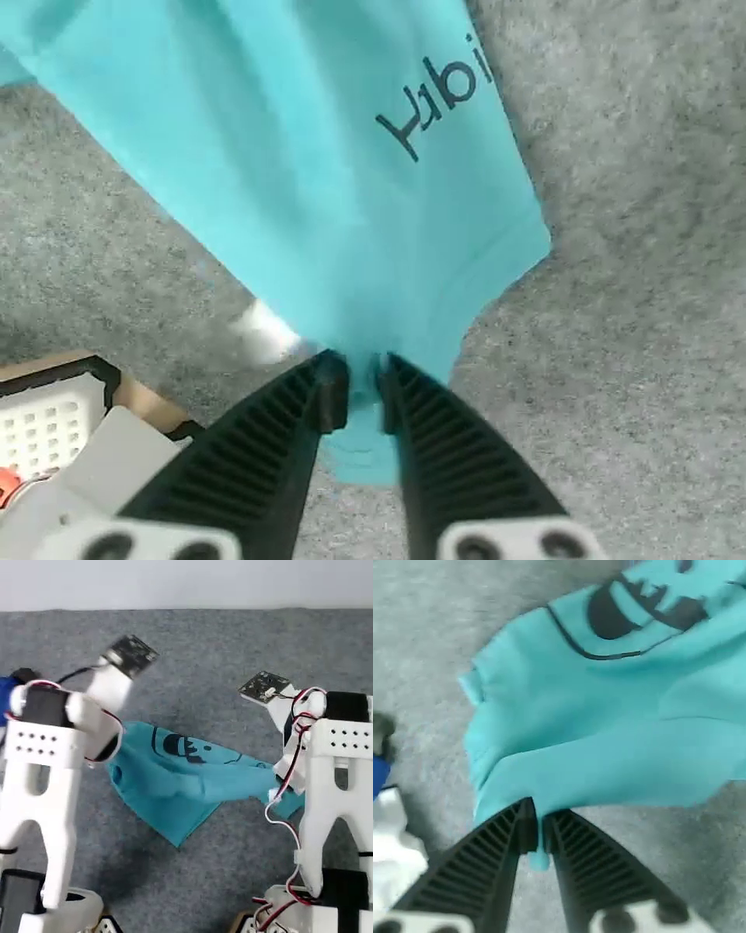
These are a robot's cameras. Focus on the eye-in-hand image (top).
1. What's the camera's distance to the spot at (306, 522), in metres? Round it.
approx. 0.29 metres
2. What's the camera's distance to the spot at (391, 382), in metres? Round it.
approx. 0.12 metres
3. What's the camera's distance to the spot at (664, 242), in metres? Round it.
approx. 0.22 metres
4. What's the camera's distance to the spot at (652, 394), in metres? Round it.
approx. 0.25 metres
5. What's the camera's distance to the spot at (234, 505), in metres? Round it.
approx. 0.08 metres
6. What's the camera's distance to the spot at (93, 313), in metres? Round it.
approx. 0.23 metres
